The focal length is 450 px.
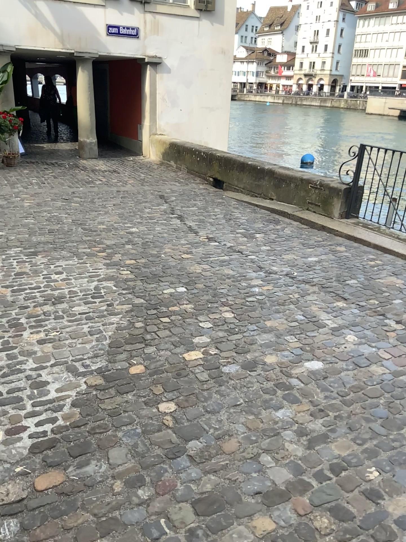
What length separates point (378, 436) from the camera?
2223 millimetres

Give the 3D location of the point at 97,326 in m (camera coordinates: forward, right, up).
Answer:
(3.10, -0.72, -0.42)

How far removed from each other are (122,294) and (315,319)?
153cm

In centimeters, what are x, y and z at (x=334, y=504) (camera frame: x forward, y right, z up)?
(182, 53, -97)

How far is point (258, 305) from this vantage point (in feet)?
12.0

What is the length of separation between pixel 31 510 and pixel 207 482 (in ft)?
2.27

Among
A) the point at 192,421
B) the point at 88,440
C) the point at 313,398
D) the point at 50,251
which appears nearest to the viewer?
the point at 88,440

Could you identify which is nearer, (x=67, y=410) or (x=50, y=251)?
(x=67, y=410)

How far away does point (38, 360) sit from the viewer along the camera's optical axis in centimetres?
265

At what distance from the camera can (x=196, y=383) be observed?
2.54m

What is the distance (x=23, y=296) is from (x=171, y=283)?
1203 millimetres

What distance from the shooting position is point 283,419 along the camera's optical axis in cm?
230

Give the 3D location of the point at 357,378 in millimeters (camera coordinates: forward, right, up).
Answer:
(2707, 935, -686)

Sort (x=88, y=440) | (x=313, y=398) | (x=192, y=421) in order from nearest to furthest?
1. (x=88, y=440)
2. (x=192, y=421)
3. (x=313, y=398)

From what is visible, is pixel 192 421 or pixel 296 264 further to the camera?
pixel 296 264

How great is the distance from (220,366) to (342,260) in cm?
268

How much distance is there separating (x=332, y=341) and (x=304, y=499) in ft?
4.82

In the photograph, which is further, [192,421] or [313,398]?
[313,398]

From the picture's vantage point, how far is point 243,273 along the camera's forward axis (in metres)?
4.30

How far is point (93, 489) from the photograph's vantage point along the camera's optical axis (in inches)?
71.2

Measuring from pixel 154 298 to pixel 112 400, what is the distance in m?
1.33

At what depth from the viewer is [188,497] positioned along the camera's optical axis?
1809mm

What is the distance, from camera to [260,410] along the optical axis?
2.35m
